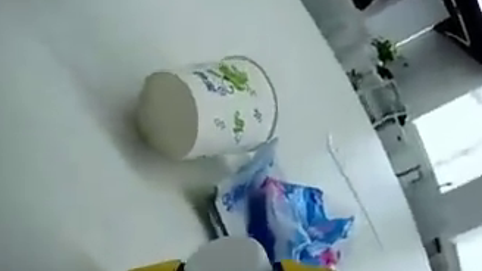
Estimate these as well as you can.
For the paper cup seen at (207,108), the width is 5.3 cm.
